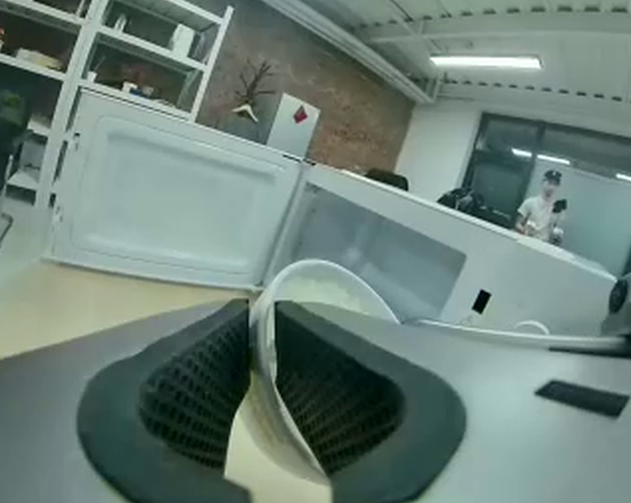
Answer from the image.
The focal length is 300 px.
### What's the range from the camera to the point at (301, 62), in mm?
3157 mm

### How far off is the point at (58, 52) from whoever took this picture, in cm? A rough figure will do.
157 cm

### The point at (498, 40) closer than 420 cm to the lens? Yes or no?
Yes

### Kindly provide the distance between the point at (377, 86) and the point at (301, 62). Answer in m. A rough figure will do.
1.49 m

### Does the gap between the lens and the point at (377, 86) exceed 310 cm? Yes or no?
Yes

